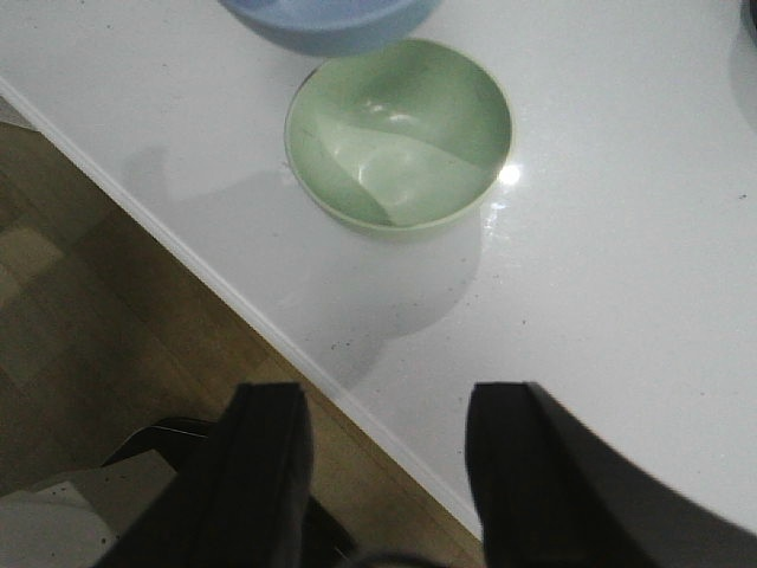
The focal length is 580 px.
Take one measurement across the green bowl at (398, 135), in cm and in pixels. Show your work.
Actual size ≈ 12.7 cm
Opposite edges: (292, 166), (508, 110)
Size in the image = √((508 - 292)² + (166 - 110)²) = 223 px
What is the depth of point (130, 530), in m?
0.075
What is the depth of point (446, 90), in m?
0.367
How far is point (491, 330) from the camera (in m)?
0.353
